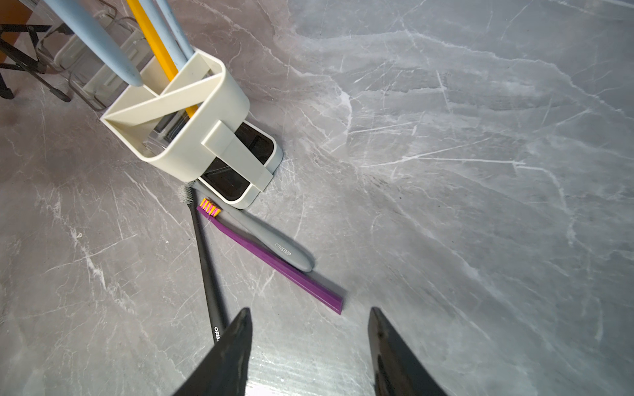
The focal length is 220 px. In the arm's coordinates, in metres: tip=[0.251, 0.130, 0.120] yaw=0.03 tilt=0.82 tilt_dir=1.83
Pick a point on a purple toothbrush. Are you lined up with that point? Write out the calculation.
Purple toothbrush: pixel (274, 260)
Where the gripper would land, going straight down: (339, 297)
Offset right in the image ~ -0.059 m
Offset up in the image ~ 0.029 m
Image right, in the arm's axes = (cos(yaw), sin(yaw)) = (cos(0.03), sin(0.03)) = (1.000, 0.030)
Image up, in the arm's axes = (-sin(yaw), cos(yaw)) = (-0.030, 1.000)
Move = offset right * image right + offset up * image up = -0.059 * (1.000, 0.030) + 0.029 * (-0.030, 1.000) = (-0.060, 0.027) m
Target = tip + move = (0.251, 0.130) + (-0.060, 0.027) = (0.191, 0.157) m
Distance to move = sqrt((-0.060)**2 + 0.027**2) = 0.066 m
Lined up (within 0.02 m)? 0.066 >= 0.02, so no
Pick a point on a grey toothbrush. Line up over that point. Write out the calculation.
Grey toothbrush: pixel (274, 239)
Where the gripper would land, going straight down: (339, 297)
Offset right in the image ~ -0.062 m
Offset up in the image ~ 0.048 m
Image right, in the arm's axes = (cos(yaw), sin(yaw)) = (cos(0.03), sin(0.03)) = (1.000, 0.030)
Image up, in the arm's axes = (-sin(yaw), cos(yaw)) = (-0.030, 1.000)
Move = offset right * image right + offset up * image up = -0.062 * (1.000, 0.030) + 0.048 * (-0.030, 1.000) = (-0.063, 0.046) m
Target = tip + move = (0.251, 0.130) + (-0.063, 0.046) = (0.188, 0.176) m
Distance to move = sqrt((-0.063)**2 + 0.046**2) = 0.078 m
Already lined up (within 0.02 m)? 0.078 >= 0.02, so no
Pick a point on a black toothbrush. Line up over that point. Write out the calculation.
Black toothbrush: pixel (205, 267)
Where the gripper would land, going straight down: (339, 297)
Offset right in the image ~ -0.135 m
Offset up in the image ~ 0.023 m
Image right, in the arm's axes = (cos(yaw), sin(yaw)) = (cos(0.03), sin(0.03)) = (1.000, 0.030)
Image up, in the arm's axes = (-sin(yaw), cos(yaw)) = (-0.030, 1.000)
Move = offset right * image right + offset up * image up = -0.135 * (1.000, 0.030) + 0.023 * (-0.030, 1.000) = (-0.136, 0.019) m
Target = tip + move = (0.251, 0.130) + (-0.136, 0.019) = (0.115, 0.149) m
Distance to move = sqrt((-0.136)**2 + 0.019**2) = 0.137 m
Already lined up (within 0.02 m)? 0.137 >= 0.02, so no
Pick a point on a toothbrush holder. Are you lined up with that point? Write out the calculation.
Toothbrush holder: pixel (219, 100)
Where the gripper would land, going straight down: (339, 297)
Offset right in the image ~ -0.063 m
Offset up in the image ~ 0.120 m
Image right, in the arm's axes = (cos(yaw), sin(yaw)) = (cos(0.03), sin(0.03)) = (1.000, 0.030)
Image up, in the arm's axes = (-sin(yaw), cos(yaw)) = (-0.030, 1.000)
Move = offset right * image right + offset up * image up = -0.063 * (1.000, 0.030) + 0.120 * (-0.030, 1.000) = (-0.067, 0.118) m
Target = tip + move = (0.251, 0.130) + (-0.067, 0.118) = (0.184, 0.248) m
Distance to move = sqrt((-0.067)**2 + 0.118**2) = 0.136 m
Lined up (within 0.02 m)? 0.136 >= 0.02, so no
